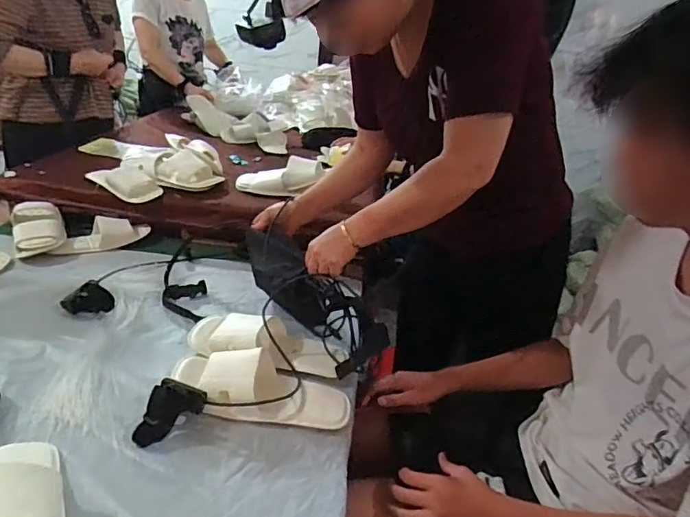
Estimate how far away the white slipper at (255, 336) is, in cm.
86.7
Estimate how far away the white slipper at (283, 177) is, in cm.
128.8
